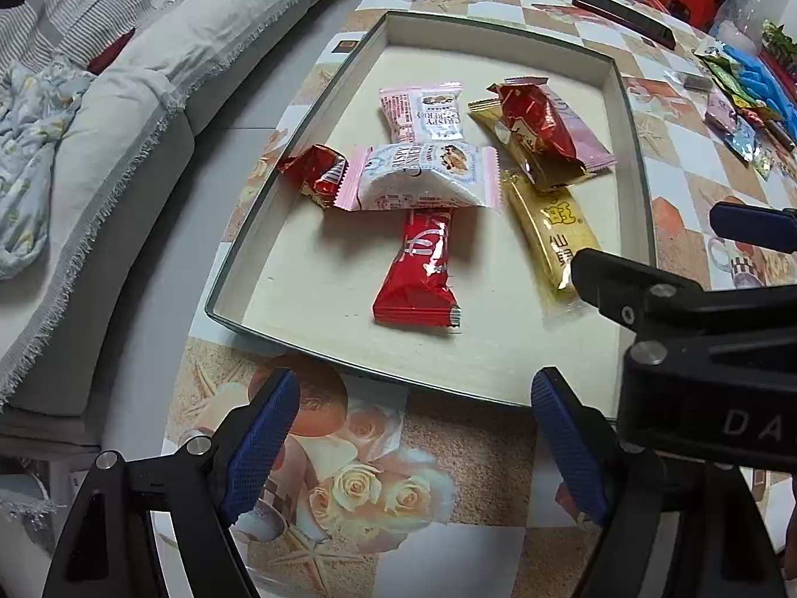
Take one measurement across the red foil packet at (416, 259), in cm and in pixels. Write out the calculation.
True span ≈ 5.6 cm
Edges: (416, 210), (416, 324)
Span in the image = 324 - 210 = 114 px
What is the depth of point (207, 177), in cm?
88.3
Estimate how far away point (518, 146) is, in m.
0.193
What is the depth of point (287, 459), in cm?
14.7
